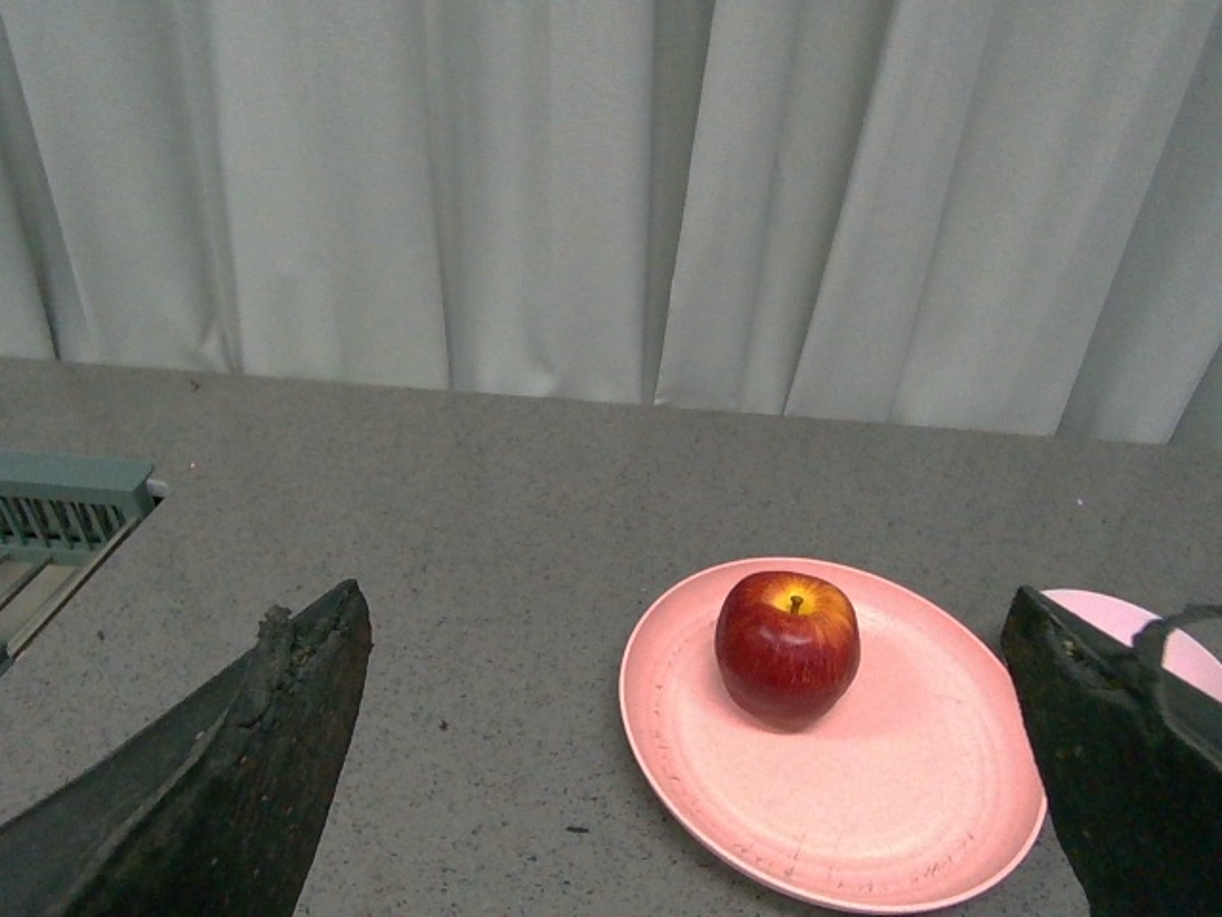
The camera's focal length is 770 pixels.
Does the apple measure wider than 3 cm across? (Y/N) Y.
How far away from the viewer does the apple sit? Roughly 39.3 cm.
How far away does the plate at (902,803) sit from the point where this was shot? Roughly 39.1 cm.
